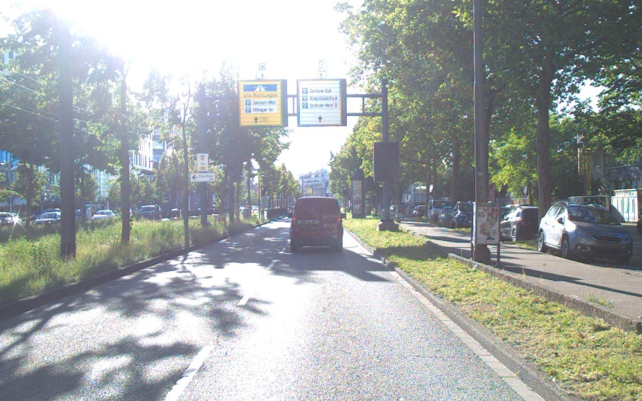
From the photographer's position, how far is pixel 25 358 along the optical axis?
7.13 metres

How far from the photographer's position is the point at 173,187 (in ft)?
262

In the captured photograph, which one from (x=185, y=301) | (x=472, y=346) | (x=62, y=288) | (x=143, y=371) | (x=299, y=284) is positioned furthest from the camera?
(x=299, y=284)

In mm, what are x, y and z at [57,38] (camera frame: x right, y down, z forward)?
(-7281, -4287, 19341)

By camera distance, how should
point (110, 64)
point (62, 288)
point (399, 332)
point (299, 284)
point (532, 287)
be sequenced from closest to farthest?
point (399, 332)
point (532, 287)
point (62, 288)
point (299, 284)
point (110, 64)

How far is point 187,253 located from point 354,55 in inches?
1092

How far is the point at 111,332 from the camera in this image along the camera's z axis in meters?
8.45

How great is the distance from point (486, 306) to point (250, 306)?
3547 millimetres

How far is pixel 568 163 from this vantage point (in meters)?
66.2

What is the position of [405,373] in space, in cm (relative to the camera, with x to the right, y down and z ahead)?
(78, 153, 639)

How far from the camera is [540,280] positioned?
11.8 metres

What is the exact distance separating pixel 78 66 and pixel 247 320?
458 inches

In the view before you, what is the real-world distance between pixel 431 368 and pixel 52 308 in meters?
6.66

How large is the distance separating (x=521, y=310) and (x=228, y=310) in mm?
4139

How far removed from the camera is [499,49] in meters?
19.1

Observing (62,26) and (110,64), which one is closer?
(62,26)

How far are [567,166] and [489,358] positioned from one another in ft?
205

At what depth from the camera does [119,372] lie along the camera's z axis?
21.3 feet

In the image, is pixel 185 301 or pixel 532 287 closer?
pixel 532 287

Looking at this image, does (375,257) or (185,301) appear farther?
(375,257)

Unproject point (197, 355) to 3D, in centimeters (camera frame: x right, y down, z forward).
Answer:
(-129, 153, 724)

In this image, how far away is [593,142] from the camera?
1713 inches

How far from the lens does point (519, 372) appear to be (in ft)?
20.9
